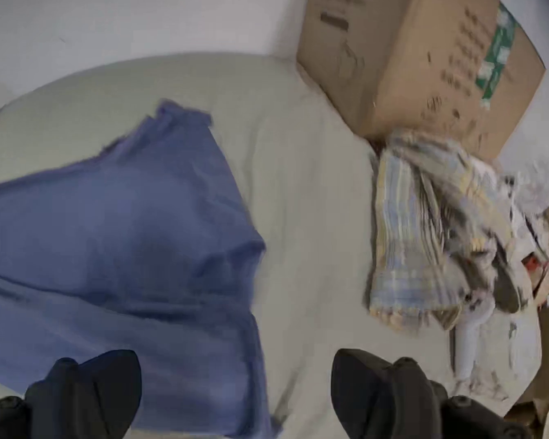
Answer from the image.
1. Please verify whether the lens is less than 81 centimeters from point (364, 131).
(A) Yes
(B) No
A
2. Which one is closer up, point (195, 210) or point (303, 213)?
(A) point (195, 210)
(B) point (303, 213)
A
3. From the camera, how far is point (387, 110)?
(A) 70.1 centimeters
(B) 43.0 centimeters
B
4. Say which is nearer to the lens: point (160, 227) or point (180, 168).
(A) point (180, 168)
(B) point (160, 227)
B
5. How far away from the viewer does point (347, 133) sit?
(A) 26.6 centimeters
(B) 47.5 centimeters
(C) 8.3 centimeters
(D) 14.8 centimeters
B
6. Straight-line distance, point (195, 210) to point (364, 131)?
(A) 23.9 centimeters
(B) 40.5 centimeters
(C) 68.7 centimeters
(D) 116.4 centimeters
B
7. Distance from point (387, 110) to point (303, 213)?
(A) 8.5 centimeters
(B) 32.4 centimeters
(C) 16.6 centimeters
B
